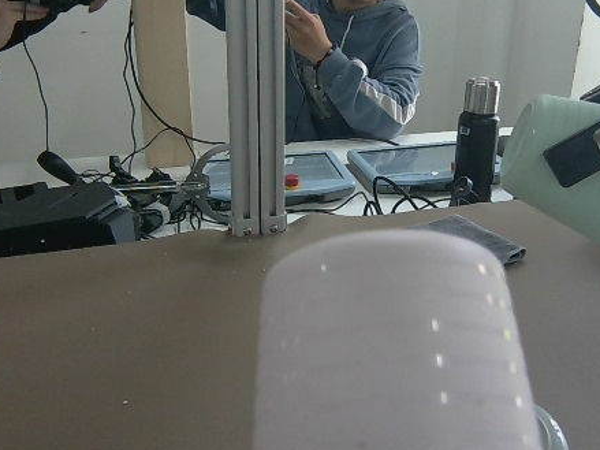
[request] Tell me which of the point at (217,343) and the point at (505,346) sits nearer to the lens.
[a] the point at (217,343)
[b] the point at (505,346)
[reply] [b]
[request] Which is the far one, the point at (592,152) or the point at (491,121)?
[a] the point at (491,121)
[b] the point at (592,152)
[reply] [a]
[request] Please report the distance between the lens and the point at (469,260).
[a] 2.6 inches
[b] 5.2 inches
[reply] [b]
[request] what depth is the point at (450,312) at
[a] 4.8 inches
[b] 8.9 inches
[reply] [a]
